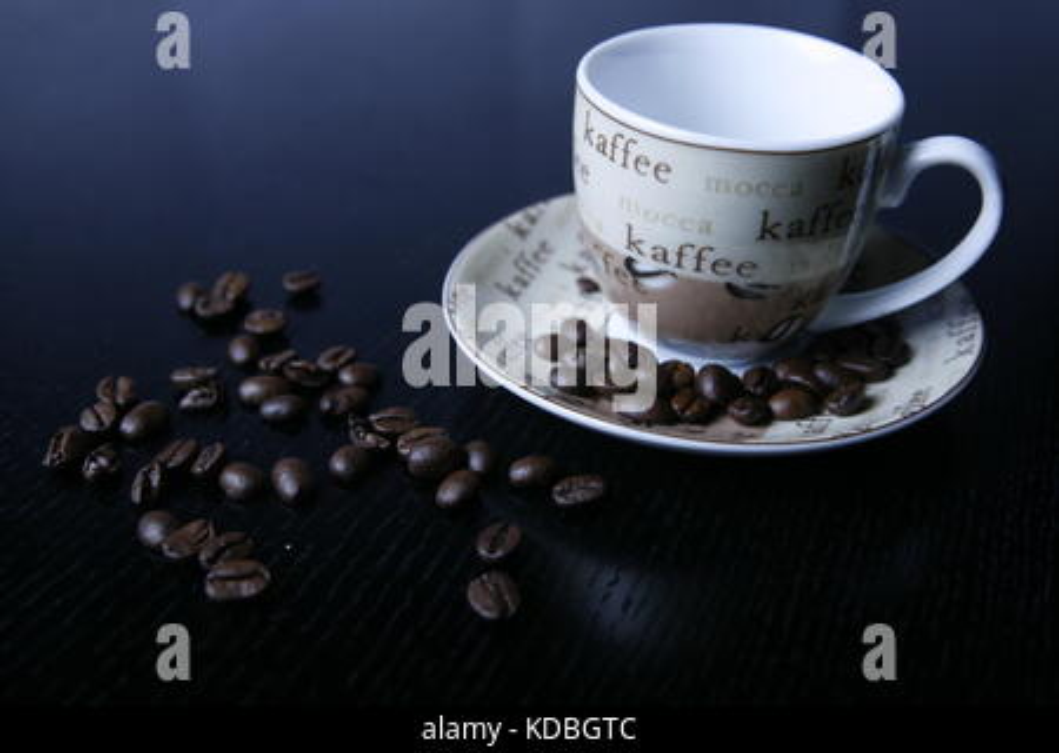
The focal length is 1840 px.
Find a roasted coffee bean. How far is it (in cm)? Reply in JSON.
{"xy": [236, 580], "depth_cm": 36.8}
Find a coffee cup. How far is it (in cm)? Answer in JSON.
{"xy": [749, 184], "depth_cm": 38.9}
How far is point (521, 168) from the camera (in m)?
0.522
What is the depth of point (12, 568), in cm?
37.3
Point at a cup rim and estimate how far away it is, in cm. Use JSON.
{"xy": [728, 140], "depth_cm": 38.5}
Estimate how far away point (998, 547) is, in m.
0.383
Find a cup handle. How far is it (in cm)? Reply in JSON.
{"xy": [944, 264], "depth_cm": 42.3}
